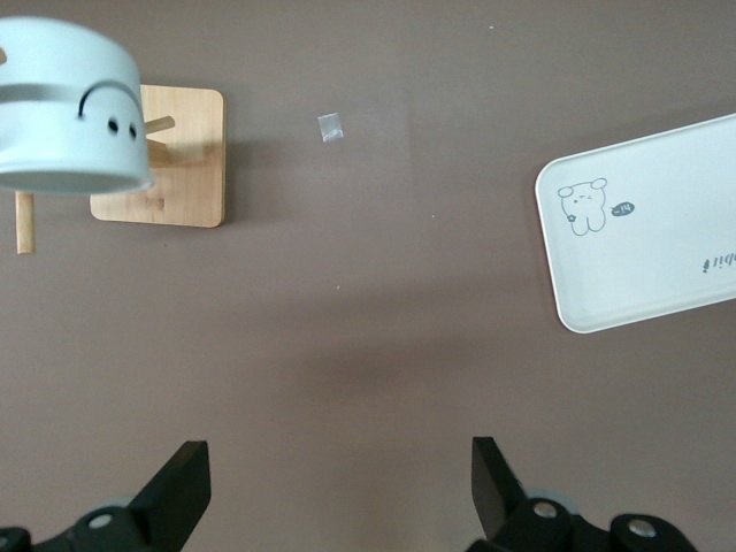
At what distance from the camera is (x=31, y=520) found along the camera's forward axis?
61.9 cm

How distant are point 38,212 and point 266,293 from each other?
11.82 inches

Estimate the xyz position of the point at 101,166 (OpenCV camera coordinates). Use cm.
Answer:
(-16.5, -7.1, 27.1)

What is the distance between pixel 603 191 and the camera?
0.536 meters

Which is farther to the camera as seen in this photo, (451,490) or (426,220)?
(451,490)

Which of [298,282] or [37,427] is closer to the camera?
[298,282]

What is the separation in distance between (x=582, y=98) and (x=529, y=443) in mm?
440

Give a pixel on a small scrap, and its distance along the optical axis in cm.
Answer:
[331, 128], 53.0 cm

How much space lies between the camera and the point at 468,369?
578 mm

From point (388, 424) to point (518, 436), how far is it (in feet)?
0.572

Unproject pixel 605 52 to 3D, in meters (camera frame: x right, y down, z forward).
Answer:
(0.272, -0.266, 0.513)

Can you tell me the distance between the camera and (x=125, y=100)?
0.282 m

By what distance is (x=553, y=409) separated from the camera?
58.5 centimetres

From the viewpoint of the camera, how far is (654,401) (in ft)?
1.911

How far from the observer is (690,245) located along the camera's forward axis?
54.7cm

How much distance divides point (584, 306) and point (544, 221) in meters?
0.121

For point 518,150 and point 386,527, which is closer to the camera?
point 518,150

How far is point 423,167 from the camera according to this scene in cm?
53.6
